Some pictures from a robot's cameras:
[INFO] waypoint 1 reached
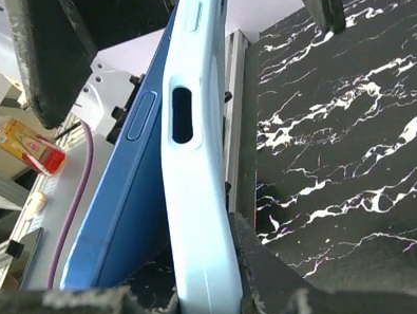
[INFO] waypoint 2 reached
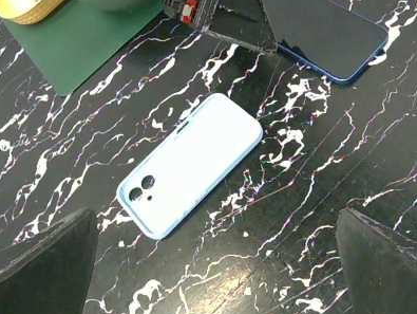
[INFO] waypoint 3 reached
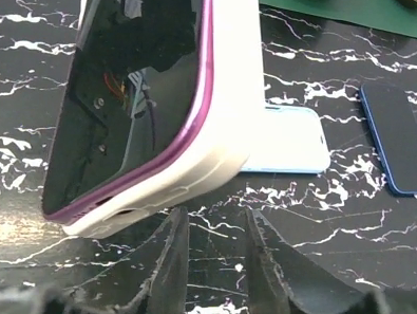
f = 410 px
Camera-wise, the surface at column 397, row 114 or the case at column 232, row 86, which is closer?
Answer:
The case at column 232, row 86
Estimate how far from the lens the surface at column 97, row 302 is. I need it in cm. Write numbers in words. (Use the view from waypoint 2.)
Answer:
Thirty-nine centimetres
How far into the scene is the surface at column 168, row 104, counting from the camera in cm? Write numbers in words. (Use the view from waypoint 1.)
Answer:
Ten centimetres
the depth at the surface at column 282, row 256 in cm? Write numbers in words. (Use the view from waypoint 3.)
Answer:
Ten centimetres
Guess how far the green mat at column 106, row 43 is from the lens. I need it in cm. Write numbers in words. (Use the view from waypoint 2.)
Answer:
Fifty-four centimetres
